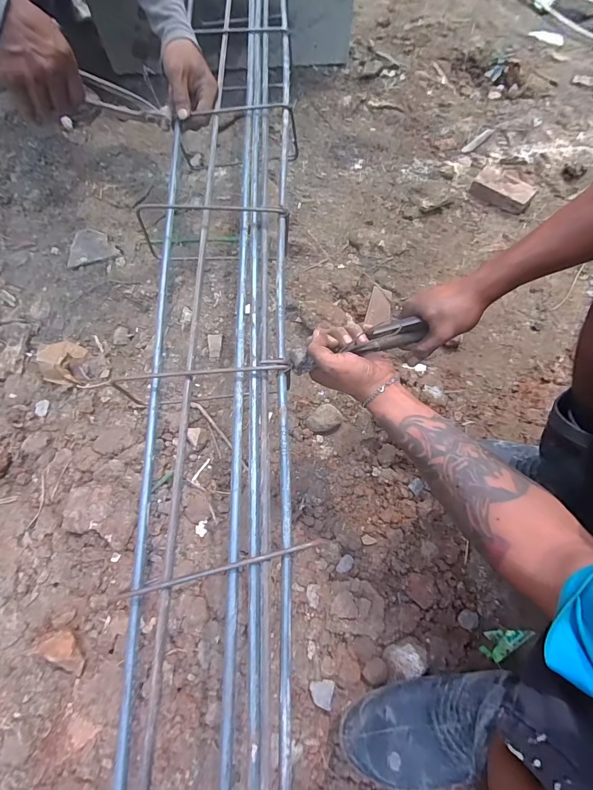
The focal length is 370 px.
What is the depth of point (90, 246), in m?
0.739
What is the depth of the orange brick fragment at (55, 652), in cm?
47.2
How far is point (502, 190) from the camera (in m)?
0.784
